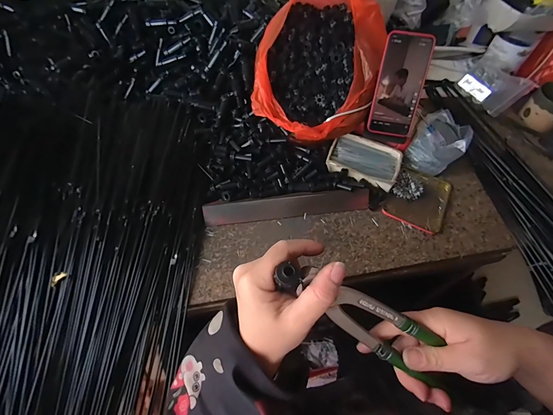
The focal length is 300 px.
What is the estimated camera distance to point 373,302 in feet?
0.793

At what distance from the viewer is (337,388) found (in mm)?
456

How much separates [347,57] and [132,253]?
1.579ft

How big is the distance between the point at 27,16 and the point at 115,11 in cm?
16.4

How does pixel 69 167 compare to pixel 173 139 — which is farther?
pixel 173 139

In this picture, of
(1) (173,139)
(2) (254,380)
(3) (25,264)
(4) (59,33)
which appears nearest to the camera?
(2) (254,380)

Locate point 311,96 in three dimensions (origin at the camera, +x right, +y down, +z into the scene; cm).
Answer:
(6.4, -19.9, 53.8)

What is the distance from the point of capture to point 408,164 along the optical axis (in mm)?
579

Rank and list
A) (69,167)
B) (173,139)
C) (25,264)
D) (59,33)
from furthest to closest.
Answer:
1. (59,33)
2. (173,139)
3. (69,167)
4. (25,264)

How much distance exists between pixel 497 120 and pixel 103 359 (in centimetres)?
84.5

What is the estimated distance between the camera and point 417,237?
50.6 centimetres

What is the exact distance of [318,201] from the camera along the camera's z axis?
1.712 ft

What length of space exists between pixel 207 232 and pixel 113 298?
0.532ft

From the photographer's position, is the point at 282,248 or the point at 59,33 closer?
the point at 282,248

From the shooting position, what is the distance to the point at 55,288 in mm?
422

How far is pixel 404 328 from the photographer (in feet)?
0.812

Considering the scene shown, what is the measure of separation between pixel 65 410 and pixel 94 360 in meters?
0.056

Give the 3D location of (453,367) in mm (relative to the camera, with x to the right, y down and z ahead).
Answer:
(144, 129, 239)

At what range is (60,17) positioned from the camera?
2.068 feet

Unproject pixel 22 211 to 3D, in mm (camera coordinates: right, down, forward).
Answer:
(-365, 5, 445)

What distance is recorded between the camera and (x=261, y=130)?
0.547 m

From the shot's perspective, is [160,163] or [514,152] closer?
[160,163]

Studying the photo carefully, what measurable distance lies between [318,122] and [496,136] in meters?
0.401
